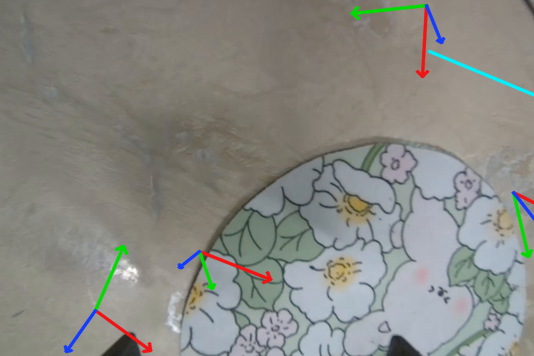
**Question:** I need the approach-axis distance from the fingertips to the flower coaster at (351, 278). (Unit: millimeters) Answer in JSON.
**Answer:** {"answer_mm": 35}

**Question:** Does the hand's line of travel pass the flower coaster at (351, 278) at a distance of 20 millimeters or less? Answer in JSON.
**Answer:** {"answer": false}

